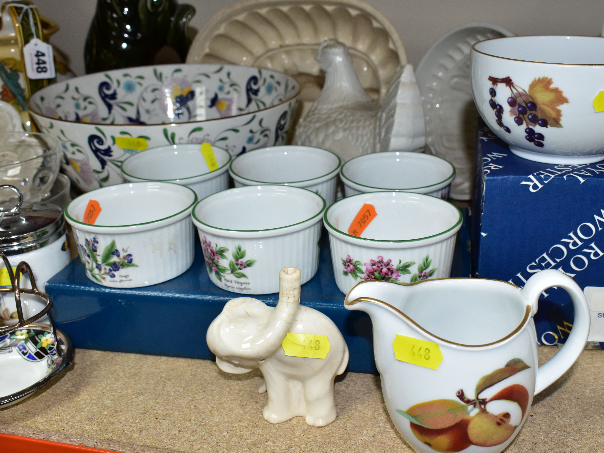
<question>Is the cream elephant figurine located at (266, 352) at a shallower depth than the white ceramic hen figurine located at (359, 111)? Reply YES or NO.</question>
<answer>YES</answer>
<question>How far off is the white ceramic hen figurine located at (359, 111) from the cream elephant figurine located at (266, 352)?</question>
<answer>About 28.4 centimetres apart.</answer>
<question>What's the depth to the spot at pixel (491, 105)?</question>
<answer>It's roughly 48.7 centimetres from the lens.</answer>
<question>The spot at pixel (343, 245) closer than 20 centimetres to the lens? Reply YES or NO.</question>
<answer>NO</answer>
